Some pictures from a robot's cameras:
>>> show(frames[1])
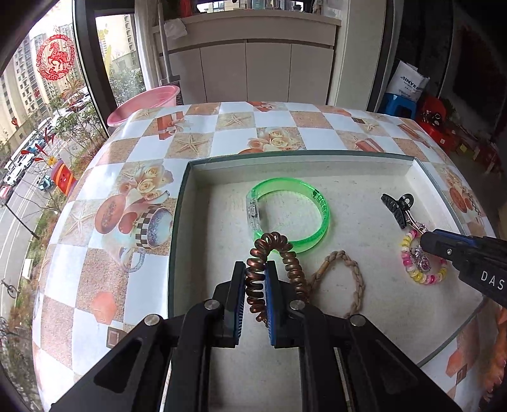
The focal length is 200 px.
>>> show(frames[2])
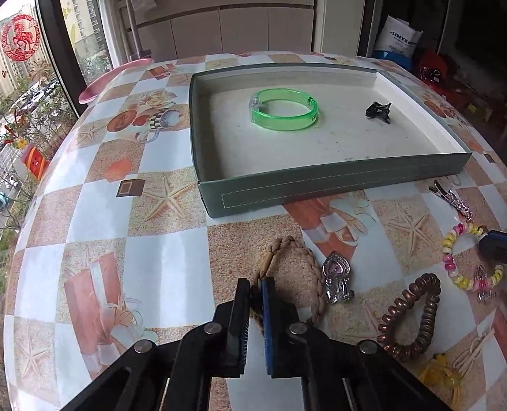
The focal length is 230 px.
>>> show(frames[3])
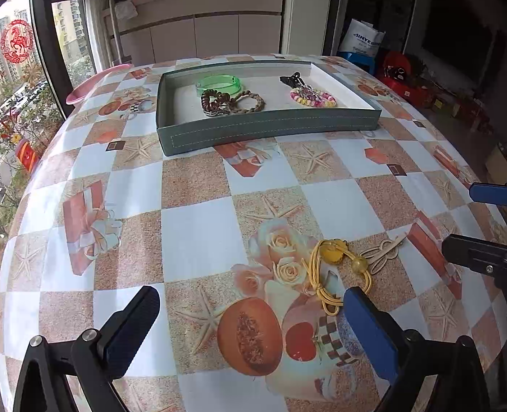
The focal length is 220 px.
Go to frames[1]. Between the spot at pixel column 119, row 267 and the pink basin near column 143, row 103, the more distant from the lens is the pink basin near column 143, row 103.
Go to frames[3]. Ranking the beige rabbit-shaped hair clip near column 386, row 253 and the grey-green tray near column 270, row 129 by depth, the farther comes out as the grey-green tray.
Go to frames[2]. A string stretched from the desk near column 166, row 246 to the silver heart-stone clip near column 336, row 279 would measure 11 cm.
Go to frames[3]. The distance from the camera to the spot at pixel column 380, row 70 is 143 cm.
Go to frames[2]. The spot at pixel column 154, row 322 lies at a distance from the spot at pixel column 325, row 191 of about 15 cm.
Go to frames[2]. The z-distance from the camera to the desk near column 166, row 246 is 15 cm.
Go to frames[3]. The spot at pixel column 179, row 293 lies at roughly 14 cm from the camera.
